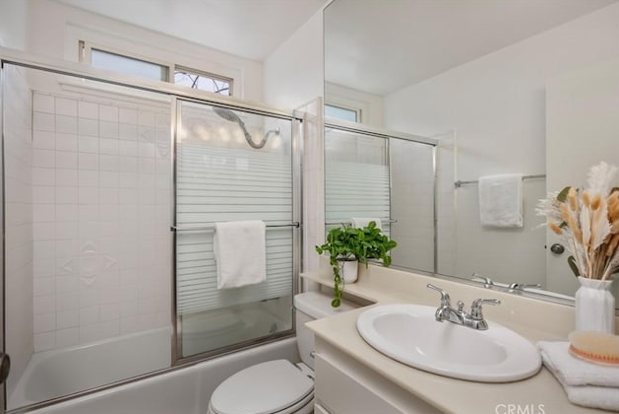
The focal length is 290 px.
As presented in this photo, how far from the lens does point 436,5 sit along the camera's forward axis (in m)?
1.30

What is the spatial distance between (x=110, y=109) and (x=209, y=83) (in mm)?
784

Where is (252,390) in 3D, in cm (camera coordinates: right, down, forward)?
(-24, 76, 120)

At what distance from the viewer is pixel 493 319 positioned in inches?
38.4

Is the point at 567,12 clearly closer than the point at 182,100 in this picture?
Yes

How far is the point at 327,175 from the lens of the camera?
1819 millimetres

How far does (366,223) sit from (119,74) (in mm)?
1466

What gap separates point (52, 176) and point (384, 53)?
2071mm

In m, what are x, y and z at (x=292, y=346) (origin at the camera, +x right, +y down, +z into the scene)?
(-0.11, 0.89, 1.86)

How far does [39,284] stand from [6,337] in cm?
57

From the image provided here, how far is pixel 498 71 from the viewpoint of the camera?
3.48 ft

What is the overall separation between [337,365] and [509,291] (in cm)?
64

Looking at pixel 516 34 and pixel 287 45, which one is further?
pixel 287 45

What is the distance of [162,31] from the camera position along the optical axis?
83.2 inches

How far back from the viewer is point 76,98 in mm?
1860

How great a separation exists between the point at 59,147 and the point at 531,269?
8.20ft

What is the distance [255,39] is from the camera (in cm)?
221

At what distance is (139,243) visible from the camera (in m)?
2.09

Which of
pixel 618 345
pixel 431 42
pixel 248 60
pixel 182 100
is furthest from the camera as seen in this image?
pixel 248 60

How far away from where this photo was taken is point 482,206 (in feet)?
3.67

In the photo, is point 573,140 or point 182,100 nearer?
point 573,140

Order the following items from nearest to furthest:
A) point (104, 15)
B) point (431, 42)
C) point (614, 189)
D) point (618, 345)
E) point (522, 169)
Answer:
point (618, 345)
point (614, 189)
point (522, 169)
point (431, 42)
point (104, 15)

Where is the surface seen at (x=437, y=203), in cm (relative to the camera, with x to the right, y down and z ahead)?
(56, -1, 127)
